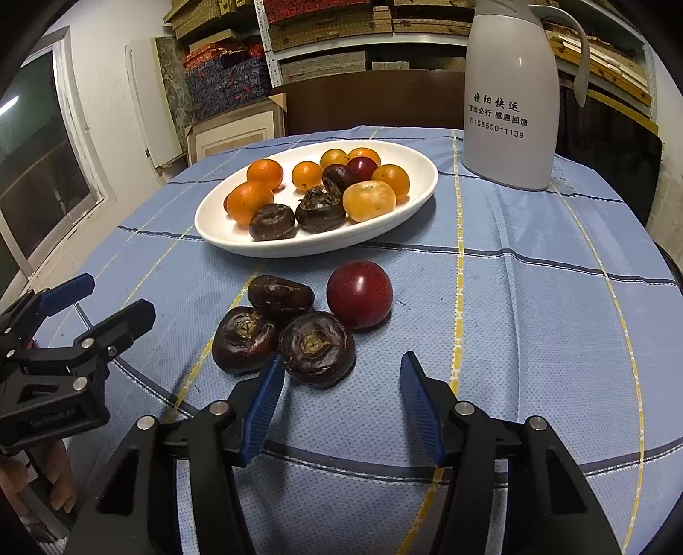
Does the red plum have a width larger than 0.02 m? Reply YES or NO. YES
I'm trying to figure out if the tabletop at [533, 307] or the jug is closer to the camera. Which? the tabletop
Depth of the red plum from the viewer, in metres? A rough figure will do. 0.14 m
